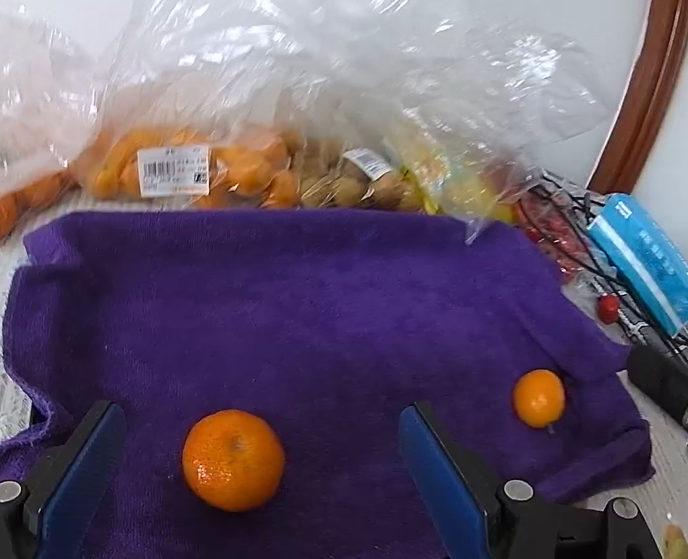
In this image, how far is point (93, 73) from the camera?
0.156m

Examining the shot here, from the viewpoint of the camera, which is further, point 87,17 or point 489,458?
point 87,17

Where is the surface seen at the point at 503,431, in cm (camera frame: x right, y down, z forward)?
(9.7, 8.6, 21.9)

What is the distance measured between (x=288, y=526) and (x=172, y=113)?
0.249m

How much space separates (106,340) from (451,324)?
213mm

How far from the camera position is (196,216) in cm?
23.5

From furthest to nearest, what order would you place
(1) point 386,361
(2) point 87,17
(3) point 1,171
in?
(2) point 87,17, (1) point 386,361, (3) point 1,171

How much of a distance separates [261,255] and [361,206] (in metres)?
0.106

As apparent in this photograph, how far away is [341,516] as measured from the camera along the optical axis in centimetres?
16.2

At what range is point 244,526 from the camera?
14.6cm

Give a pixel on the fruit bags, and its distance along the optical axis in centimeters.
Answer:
[204, 164], 28.2 centimeters

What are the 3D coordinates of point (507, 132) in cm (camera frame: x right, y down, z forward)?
(9.2, -7.9, 20.5)

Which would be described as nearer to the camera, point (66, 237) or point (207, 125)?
point (66, 237)

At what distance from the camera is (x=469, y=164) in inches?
10.61

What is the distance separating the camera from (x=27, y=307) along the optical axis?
0.148 metres

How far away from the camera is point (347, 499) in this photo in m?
0.169

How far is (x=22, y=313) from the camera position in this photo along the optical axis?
14.4 cm

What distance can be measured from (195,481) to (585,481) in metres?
0.192
